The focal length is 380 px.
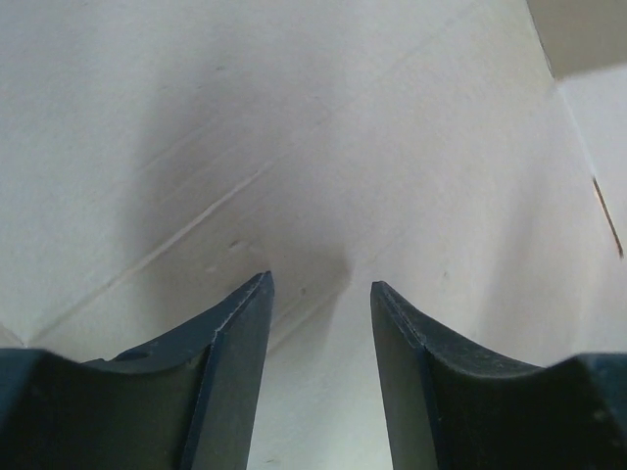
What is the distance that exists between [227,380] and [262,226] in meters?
0.067

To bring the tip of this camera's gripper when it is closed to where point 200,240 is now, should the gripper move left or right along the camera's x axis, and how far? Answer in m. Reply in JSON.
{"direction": "left", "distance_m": 0.042}

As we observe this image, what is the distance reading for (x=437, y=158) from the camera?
0.172 metres

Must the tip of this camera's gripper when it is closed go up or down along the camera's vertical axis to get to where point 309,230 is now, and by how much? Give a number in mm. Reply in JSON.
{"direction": "up", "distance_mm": 22}

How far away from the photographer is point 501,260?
0.643 ft

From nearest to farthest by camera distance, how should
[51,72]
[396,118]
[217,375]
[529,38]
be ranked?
1. [217,375]
2. [51,72]
3. [396,118]
4. [529,38]

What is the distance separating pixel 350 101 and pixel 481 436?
0.129 metres

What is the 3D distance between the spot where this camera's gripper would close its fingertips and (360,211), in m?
0.036

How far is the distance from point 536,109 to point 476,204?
60 mm

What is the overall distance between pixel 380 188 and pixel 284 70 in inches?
2.38

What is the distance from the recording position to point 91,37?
0.383 ft

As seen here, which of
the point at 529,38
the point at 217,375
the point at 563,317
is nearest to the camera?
the point at 217,375

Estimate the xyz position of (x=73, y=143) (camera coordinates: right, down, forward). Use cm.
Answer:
(-7.7, -3.0, 11.9)

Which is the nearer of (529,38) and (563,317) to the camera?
(529,38)

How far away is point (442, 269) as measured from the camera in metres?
0.182

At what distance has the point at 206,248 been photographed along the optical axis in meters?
0.139

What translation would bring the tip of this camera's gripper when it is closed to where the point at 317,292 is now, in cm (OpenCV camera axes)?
(0.0, 0.4, 0.9)

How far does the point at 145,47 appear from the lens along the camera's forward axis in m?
0.123

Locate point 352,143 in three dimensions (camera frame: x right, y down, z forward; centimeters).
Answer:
(1.3, -3.9, 15.5)

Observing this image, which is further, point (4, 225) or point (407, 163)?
point (407, 163)

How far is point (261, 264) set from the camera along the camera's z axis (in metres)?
0.147

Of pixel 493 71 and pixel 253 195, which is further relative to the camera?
pixel 493 71

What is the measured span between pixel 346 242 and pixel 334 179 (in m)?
0.026

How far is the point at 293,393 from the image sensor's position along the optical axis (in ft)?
0.525

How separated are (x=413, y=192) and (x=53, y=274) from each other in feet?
0.459

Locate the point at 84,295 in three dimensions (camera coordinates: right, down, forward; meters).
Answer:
(-0.078, 0.019, 0.126)

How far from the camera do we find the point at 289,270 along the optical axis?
152 millimetres
